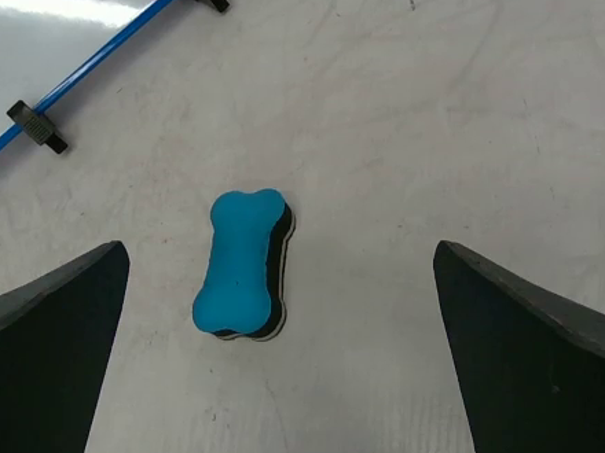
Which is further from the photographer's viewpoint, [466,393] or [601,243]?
[601,243]

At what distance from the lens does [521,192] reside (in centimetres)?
25.1

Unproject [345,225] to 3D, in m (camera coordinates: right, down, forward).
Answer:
(0.021, -0.001, 0.267)

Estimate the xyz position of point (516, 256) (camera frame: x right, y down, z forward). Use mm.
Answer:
(93, 13, 237)

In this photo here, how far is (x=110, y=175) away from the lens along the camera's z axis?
0.333m

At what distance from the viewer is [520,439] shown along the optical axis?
103 mm

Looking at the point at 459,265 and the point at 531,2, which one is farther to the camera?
the point at 531,2

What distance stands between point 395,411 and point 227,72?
0.229 meters

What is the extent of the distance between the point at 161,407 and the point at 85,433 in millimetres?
140

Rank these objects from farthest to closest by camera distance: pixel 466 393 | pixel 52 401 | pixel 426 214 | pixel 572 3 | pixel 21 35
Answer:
1. pixel 21 35
2. pixel 572 3
3. pixel 426 214
4. pixel 466 393
5. pixel 52 401

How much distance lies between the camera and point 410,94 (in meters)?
0.294

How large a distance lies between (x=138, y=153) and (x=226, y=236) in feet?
0.365

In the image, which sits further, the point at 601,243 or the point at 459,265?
the point at 601,243

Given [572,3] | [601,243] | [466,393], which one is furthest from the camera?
[572,3]

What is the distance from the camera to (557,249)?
23.5 centimetres

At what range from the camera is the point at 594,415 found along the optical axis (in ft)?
0.258

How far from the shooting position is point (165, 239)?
29.8cm

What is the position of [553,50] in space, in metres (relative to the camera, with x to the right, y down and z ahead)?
(0.132, -0.093, 0.280)

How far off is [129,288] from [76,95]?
0.562 feet

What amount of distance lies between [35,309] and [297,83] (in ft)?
0.827

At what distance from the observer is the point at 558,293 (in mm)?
226

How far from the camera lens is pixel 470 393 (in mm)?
128

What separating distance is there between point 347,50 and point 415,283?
0.156 meters
